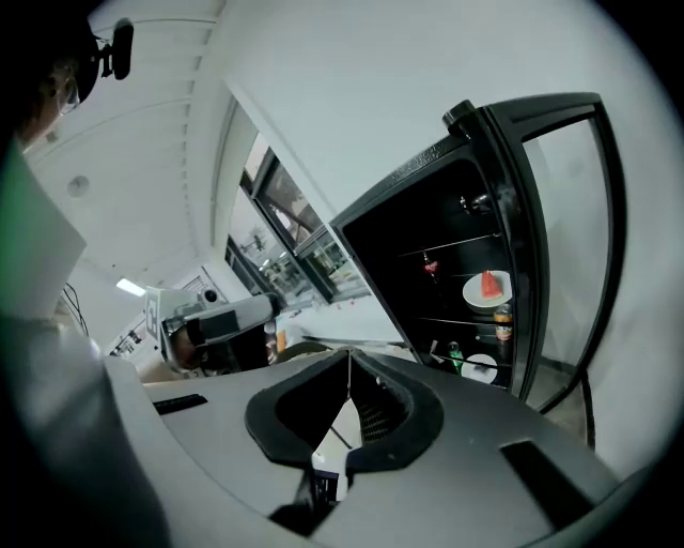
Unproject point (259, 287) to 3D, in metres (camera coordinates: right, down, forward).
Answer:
(-1.760, 0.277, 2.881)

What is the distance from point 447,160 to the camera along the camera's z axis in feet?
0.526

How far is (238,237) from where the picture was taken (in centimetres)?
219.9

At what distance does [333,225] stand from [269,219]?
145.3 centimetres

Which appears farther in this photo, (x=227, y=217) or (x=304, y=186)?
(x=227, y=217)

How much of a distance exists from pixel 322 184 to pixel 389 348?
4.025ft

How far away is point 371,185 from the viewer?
0.637 m

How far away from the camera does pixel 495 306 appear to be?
302 mm

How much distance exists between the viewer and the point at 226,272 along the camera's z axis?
3.299 metres

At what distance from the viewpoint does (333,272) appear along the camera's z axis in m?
1.689

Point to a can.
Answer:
(502, 316)

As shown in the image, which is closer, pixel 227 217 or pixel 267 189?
pixel 267 189

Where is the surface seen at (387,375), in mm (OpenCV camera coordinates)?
(18, 51, 72)

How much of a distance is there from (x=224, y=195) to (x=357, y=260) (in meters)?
2.237

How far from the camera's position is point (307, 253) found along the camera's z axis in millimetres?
1562

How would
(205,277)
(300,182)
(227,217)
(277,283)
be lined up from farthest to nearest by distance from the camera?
(205,277), (277,283), (227,217), (300,182)

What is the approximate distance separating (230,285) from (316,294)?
305.6 cm

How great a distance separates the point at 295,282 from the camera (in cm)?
219.4
